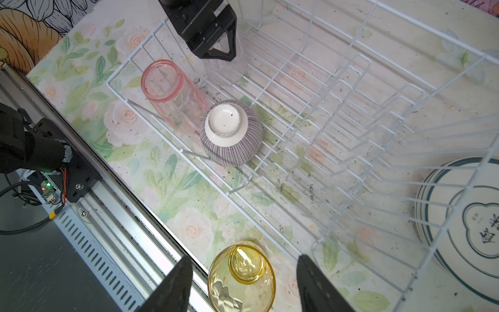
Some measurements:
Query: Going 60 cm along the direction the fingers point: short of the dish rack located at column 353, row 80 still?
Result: no
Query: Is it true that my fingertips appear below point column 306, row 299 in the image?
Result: No.
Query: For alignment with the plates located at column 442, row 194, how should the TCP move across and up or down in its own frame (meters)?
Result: The sideways and vertical offset from the gripper's axis to the plates located at column 442, row 194 is 0.294 m to the right and 0.063 m down.
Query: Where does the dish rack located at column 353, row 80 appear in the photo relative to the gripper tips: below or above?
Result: In the photo, the dish rack located at column 353, row 80 is above the gripper tips.
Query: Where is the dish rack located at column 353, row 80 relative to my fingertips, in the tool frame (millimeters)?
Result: Using the gripper's own axes, the move from the fingertips to the dish rack located at column 353, row 80 is 220 mm to the right, 72 mm up and 314 mm forward.
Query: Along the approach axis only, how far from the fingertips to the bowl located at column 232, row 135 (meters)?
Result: About 0.191 m.
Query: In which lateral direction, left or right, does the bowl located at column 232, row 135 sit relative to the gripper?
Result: Left, no doubt.
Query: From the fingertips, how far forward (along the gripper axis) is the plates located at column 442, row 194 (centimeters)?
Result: It's 14.6 cm.
